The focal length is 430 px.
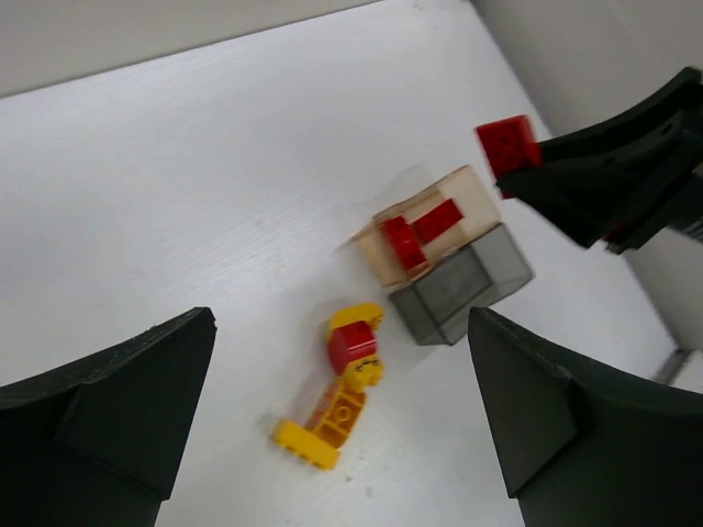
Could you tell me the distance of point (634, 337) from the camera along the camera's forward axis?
2.198ft

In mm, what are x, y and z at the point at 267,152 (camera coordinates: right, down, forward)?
(-99, -133, 486)

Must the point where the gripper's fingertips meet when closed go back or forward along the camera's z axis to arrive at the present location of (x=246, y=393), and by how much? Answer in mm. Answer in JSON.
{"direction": "forward", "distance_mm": 272}

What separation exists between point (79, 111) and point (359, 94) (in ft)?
1.04

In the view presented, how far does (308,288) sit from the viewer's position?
1.544ft

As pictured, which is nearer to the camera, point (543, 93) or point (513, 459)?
point (513, 459)

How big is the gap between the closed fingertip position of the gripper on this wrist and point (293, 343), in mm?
313

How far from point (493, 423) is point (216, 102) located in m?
0.46

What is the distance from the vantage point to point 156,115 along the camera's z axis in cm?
44.4

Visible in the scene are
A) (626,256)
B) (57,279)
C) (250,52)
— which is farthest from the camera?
(626,256)

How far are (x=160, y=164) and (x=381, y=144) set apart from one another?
266 mm

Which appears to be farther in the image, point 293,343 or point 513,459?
point 293,343

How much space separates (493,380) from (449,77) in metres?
0.60

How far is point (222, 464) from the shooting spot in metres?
0.40

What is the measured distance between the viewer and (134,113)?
1.430ft

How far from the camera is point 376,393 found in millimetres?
475

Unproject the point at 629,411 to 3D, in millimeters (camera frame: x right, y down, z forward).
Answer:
(40, 21, 62)

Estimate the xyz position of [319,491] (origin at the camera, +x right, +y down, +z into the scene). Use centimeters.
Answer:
(-3.6, 22.2, 42.8)

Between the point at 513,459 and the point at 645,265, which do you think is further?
the point at 645,265

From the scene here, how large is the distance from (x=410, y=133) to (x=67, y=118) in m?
0.39

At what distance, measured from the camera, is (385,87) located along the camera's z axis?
57.6 cm

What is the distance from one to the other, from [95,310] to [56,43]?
23.6 centimetres

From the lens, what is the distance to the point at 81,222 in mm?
395

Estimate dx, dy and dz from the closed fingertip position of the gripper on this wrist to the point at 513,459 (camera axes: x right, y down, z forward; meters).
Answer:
(0.047, 0.032, -0.040)

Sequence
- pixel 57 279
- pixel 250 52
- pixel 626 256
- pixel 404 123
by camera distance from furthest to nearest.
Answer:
pixel 626 256, pixel 404 123, pixel 250 52, pixel 57 279

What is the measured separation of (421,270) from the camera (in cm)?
50.9

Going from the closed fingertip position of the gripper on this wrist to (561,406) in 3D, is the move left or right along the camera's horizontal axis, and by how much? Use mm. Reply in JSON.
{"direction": "right", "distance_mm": 46}
